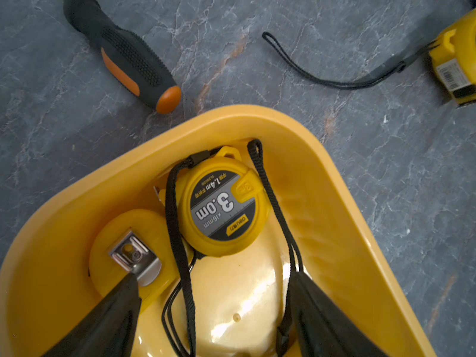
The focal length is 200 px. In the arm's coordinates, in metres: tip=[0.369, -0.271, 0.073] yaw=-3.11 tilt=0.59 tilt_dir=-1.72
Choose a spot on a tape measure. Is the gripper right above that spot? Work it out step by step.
Tape measure: at (222, 205)
Spot straight below the gripper: (205, 259)
Gap right in the picture: about 0.008 m
Gap up in the picture: about 0.035 m
Picture right, in the arm's axes = (cos(yaw), sin(yaw)) = (cos(-3.11), sin(-3.11)) = (-1.000, -0.032)
Picture up, in the arm's axes = (-sin(yaw), cos(yaw)) = (0.032, -1.000)
Move = gap right * picture right + gap up * picture up = 0.008 * (-1.000, -0.032) + 0.035 * (0.032, -1.000) = (-0.007, -0.035) m
New position = tip + move = (0.369, -0.271) + (-0.007, -0.035) = (0.362, -0.306) m
Distance to move = sqrt((-0.007)^2 + (-0.035)^2) = 0.036 m
Lined up (within 0.02 m)? 0.036 >= 0.02, so no
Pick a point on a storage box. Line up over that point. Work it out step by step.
Storage box: at (334, 198)
Spot straight below the gripper: (205, 259)
Gap right in the picture: about 0.063 m
Gap up in the picture: about 0.038 m
Picture right, in the arm's axes = (cos(yaw), sin(yaw)) = (cos(-3.11), sin(-3.11)) = (-1.000, -0.032)
Picture up, in the arm's axes = (-sin(yaw), cos(yaw)) = (0.032, -1.000)
Move = gap right * picture right + gap up * picture up = 0.063 * (-1.000, -0.032) + 0.038 * (0.032, -1.000) = (-0.062, -0.040) m
New position = tip + move = (0.369, -0.271) + (-0.062, -0.040) = (0.307, -0.311) m
Distance to move = sqrt((-0.062)^2 + (-0.040)^2) = 0.074 m
Lined up already (within 0.02 m)? 0.074 >= 0.02, so no
